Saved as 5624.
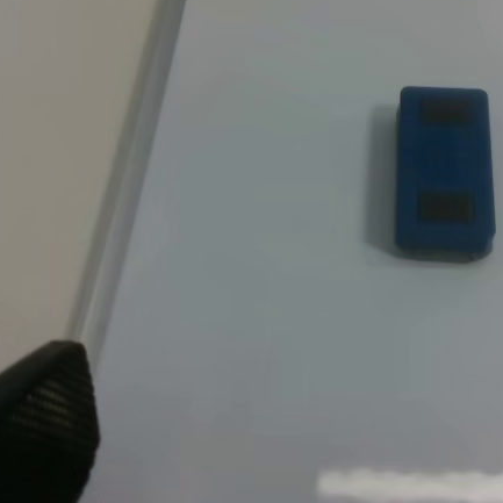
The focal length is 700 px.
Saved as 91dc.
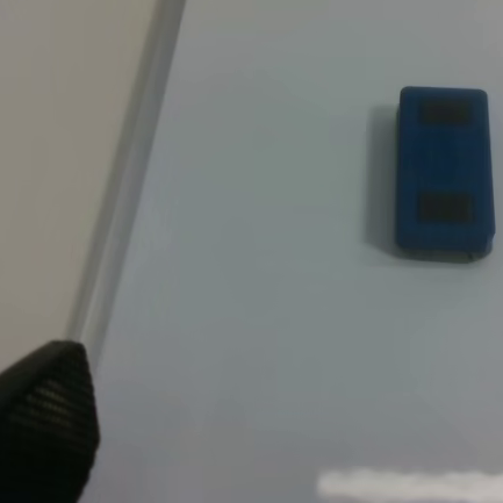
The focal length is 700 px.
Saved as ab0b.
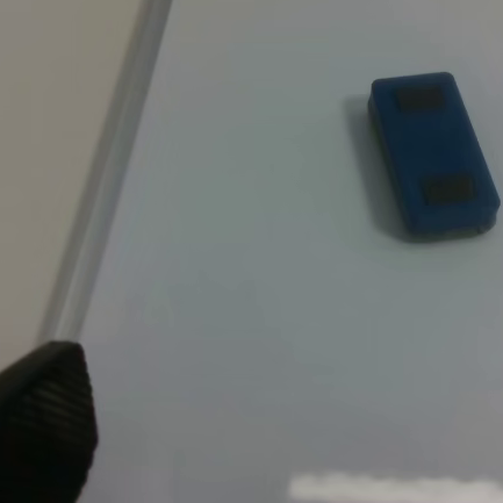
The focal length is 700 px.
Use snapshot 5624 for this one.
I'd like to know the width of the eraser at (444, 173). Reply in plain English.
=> 57 millimetres wide.
